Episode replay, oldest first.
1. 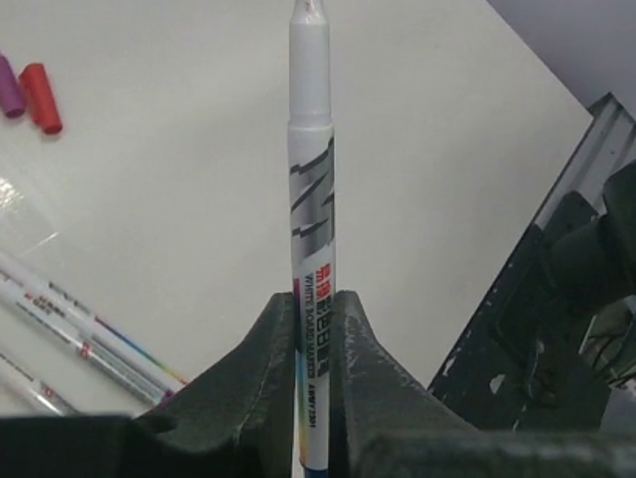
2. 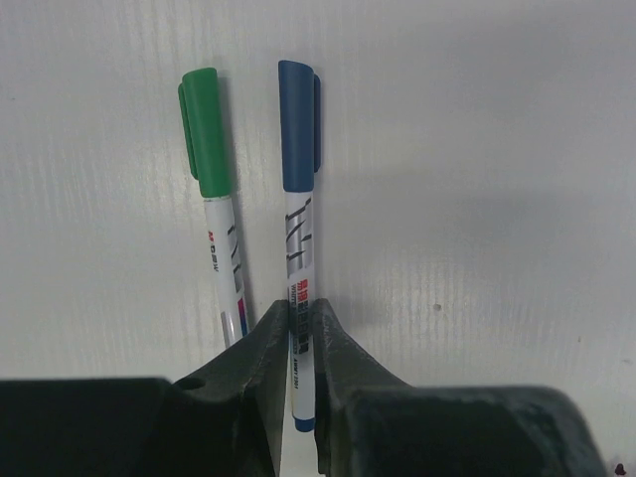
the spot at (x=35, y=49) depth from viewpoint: 130 millimetres
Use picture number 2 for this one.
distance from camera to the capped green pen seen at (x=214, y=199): 135 millimetres
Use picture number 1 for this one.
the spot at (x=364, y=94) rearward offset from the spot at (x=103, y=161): 132 millimetres
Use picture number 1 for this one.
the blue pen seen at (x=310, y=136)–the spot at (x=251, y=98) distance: 309 millimetres
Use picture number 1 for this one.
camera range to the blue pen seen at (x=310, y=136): 125 millimetres
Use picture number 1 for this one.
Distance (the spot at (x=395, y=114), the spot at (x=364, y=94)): 31 millimetres
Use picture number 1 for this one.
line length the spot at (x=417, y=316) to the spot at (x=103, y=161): 223 millimetres
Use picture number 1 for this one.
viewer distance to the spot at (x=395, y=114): 490 millimetres
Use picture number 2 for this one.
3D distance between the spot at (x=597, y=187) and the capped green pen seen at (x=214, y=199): 138 millimetres
